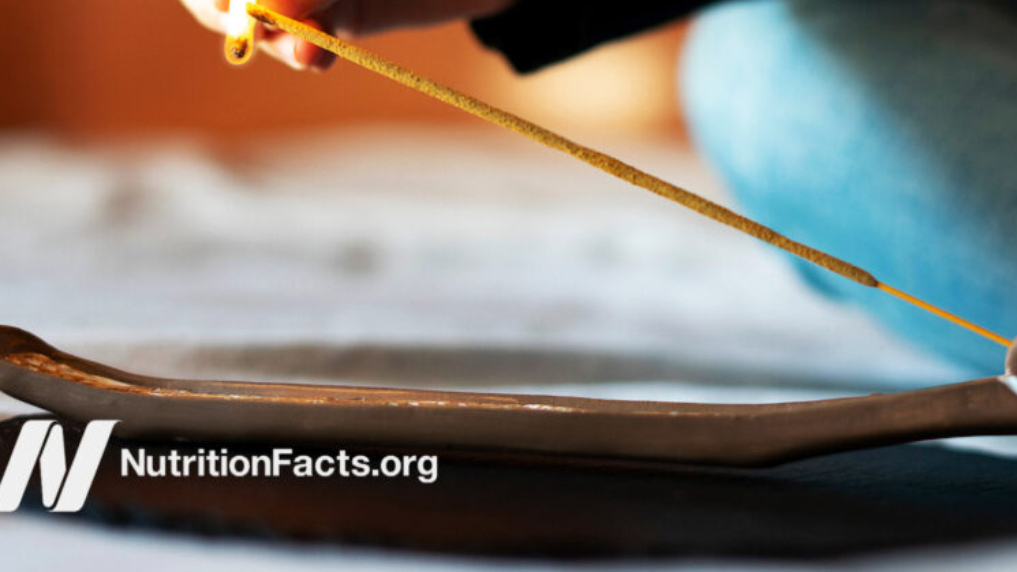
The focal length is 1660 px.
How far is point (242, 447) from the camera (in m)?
0.329
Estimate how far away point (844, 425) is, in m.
0.310
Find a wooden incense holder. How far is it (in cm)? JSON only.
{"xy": [661, 423], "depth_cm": 31.5}
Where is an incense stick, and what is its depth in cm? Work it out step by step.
Pixel: (601, 160)
Endpoints: (249, 8), (1009, 344)
Apparent span = √((1009 - 249)² + (344 - 8)²) = 831 px
True span ≈ 16.5 cm
Depth = focal length · true span / apparent span = 1660 · 16.5 / 831 = 33.0 cm
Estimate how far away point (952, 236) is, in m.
0.478
